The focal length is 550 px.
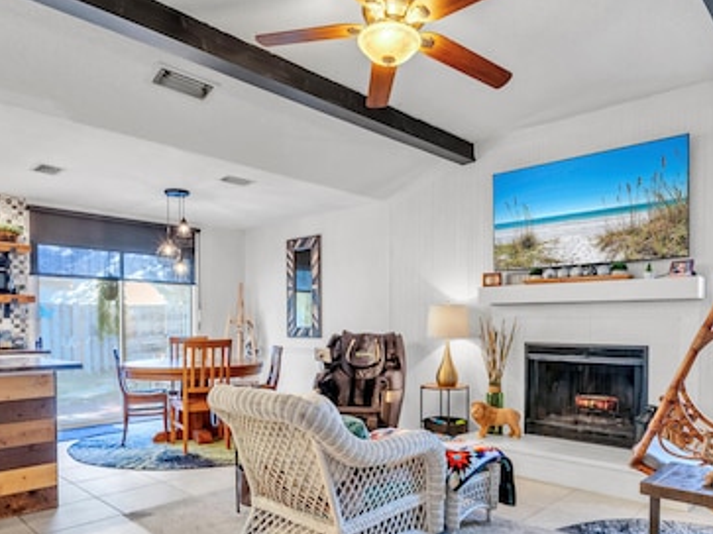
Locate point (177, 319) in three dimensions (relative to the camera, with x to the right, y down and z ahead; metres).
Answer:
(-2.46, 0.76, 7.71)

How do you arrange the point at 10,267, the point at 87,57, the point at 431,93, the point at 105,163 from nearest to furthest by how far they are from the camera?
the point at 87,57 → the point at 431,93 → the point at 105,163 → the point at 10,267

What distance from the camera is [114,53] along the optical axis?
358cm

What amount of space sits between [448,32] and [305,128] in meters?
1.66

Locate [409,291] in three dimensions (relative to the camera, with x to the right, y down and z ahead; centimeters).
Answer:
(59, 29, 591)

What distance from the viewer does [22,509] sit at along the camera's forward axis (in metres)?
3.50

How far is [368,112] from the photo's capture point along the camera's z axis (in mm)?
4381

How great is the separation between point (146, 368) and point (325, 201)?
8.92 feet

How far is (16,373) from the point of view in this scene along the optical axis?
3.55 meters

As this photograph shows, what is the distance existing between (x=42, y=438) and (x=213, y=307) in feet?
14.4

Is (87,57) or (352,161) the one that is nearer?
(87,57)

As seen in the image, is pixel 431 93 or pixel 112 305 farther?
pixel 112 305

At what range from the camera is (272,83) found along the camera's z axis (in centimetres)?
379

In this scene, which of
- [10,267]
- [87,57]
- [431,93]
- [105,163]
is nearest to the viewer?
[87,57]

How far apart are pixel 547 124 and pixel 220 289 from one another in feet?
16.7

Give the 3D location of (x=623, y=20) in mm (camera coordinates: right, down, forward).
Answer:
(1538, -1389, 3238)

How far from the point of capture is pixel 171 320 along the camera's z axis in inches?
301

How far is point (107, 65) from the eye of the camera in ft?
12.1

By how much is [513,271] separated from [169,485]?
3.40 metres

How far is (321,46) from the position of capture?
367 centimetres

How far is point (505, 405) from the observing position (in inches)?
191

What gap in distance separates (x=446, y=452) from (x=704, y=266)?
94.8 inches

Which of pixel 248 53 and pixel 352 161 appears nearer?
pixel 248 53
